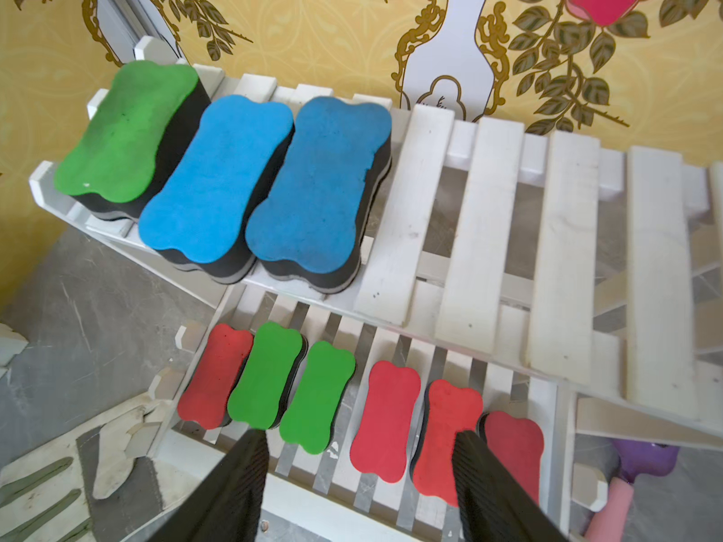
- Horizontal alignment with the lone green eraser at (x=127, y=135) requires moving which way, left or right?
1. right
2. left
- 2. left
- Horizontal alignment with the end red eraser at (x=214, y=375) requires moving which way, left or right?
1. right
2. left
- 2. left
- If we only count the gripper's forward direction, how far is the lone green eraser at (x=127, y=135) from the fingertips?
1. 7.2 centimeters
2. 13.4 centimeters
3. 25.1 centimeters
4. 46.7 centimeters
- 1. 7.2 centimeters
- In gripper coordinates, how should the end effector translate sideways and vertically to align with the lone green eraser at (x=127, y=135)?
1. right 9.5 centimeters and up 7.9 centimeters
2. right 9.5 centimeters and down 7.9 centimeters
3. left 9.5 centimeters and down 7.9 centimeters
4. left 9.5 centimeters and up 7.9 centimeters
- 4. left 9.5 centimeters and up 7.9 centimeters
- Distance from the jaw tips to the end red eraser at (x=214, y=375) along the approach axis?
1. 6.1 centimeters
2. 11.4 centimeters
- 2. 11.4 centimeters
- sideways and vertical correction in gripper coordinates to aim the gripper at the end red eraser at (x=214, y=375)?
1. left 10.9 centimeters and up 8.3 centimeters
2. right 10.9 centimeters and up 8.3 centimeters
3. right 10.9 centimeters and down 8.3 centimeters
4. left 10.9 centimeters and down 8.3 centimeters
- 4. left 10.9 centimeters and down 8.3 centimeters
